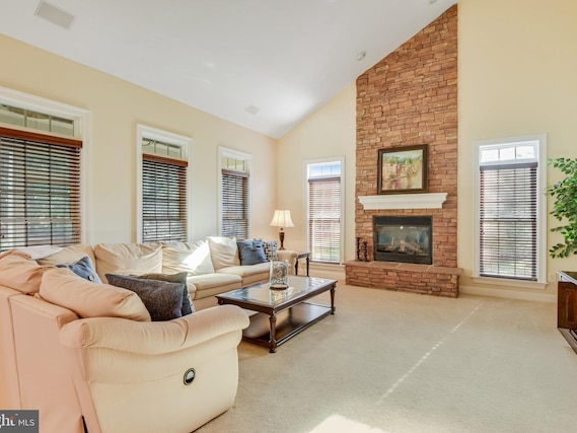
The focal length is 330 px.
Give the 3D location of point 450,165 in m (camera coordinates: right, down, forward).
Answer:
(2.60, -0.81, 5.19)

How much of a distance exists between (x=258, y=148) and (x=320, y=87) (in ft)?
5.35

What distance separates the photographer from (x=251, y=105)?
5.51 meters

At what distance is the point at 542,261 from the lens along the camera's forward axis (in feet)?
15.0

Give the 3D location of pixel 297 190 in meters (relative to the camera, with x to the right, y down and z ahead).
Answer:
(0.19, -0.54, 6.69)

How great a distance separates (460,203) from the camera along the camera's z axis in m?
5.15

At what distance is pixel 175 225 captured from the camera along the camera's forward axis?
4857 millimetres

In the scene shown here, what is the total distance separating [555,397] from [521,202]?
3.42 m

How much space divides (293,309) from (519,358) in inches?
90.6

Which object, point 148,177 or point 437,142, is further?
point 437,142

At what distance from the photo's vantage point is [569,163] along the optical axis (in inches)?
151

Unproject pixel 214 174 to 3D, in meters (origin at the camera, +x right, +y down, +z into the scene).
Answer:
(-1.22, -0.69, 5.42)

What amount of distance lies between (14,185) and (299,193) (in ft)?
14.8

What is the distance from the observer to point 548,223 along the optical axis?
179 inches

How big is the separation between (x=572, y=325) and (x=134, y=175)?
5.01m

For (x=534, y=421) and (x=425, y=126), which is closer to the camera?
(x=534, y=421)

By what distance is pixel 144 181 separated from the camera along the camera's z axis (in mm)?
4407

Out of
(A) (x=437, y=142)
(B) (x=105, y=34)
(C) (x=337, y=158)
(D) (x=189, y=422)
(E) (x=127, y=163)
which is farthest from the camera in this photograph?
(C) (x=337, y=158)

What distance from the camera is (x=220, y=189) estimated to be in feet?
18.1

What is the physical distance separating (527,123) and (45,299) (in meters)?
5.80

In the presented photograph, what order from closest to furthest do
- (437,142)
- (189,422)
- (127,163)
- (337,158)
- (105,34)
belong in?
(189,422), (105,34), (127,163), (437,142), (337,158)

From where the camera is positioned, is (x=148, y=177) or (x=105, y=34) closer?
(x=105, y=34)

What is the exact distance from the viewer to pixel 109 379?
4.75ft
